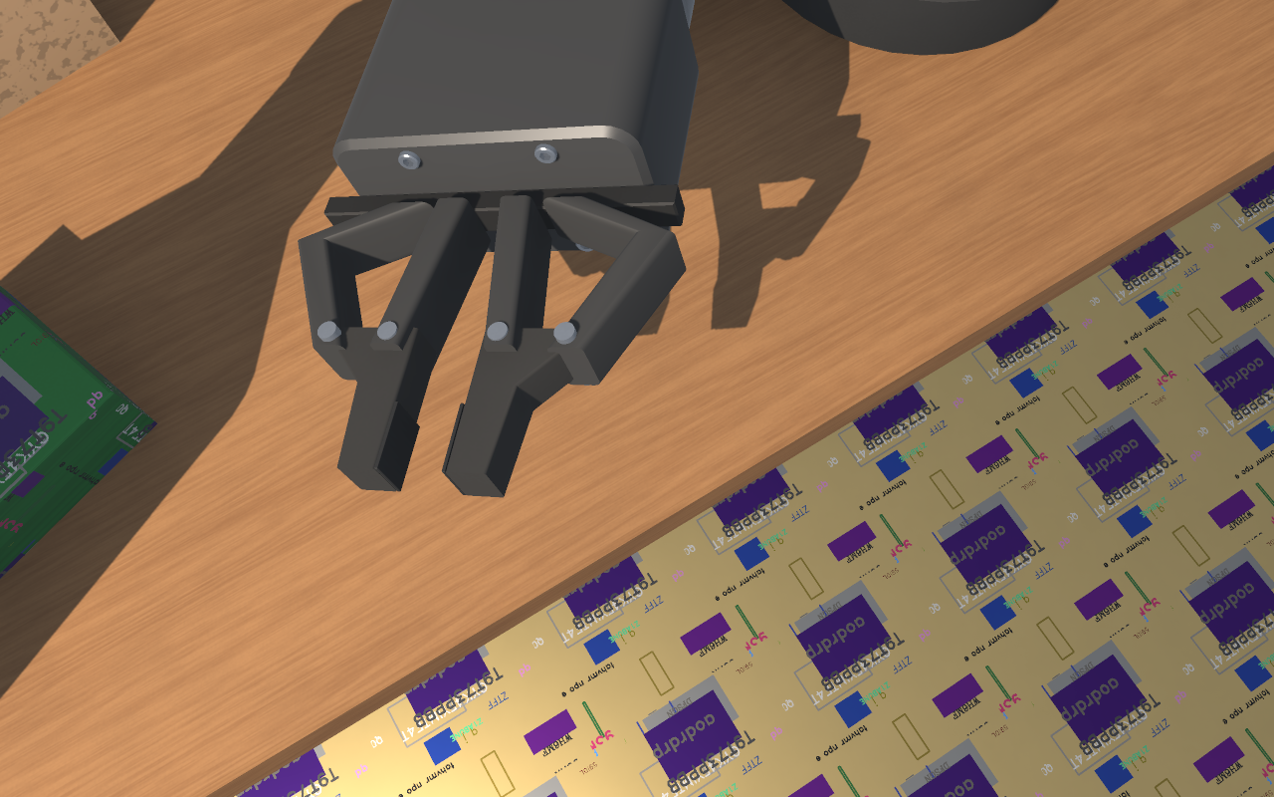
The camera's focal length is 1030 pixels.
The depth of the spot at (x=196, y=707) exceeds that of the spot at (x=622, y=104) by 6.9 cm.
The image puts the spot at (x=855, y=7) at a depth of 35.0 cm.
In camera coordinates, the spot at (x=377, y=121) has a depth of 24.0 cm.
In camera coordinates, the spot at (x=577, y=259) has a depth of 34.1 cm.
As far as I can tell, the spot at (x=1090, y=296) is 137.9 cm from the camera.
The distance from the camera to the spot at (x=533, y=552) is 30.9 cm.
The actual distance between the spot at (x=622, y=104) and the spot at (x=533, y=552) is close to 14.2 cm.
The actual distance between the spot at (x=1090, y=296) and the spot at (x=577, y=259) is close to 121.8 cm.
